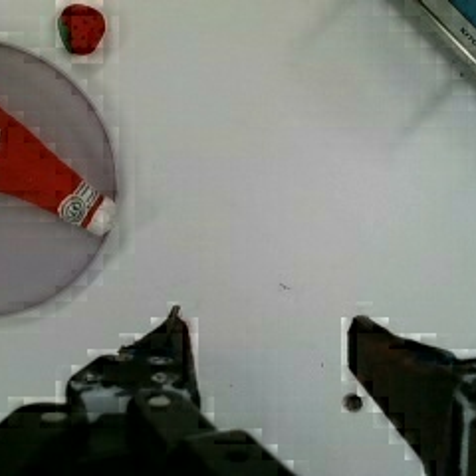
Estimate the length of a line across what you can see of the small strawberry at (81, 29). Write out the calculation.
Physical size: about 4.1 cm
Edges: (60, 29), (104, 29)
Apparent size = 104 - 60 = 44 px
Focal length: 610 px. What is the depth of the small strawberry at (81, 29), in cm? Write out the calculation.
Distance from the camera = focal length * physical size / apparent size = 610 * 4.1 / 44 = 56.8 cm
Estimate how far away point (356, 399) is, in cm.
58.1
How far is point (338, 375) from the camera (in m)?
0.581
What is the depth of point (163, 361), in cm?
13.1
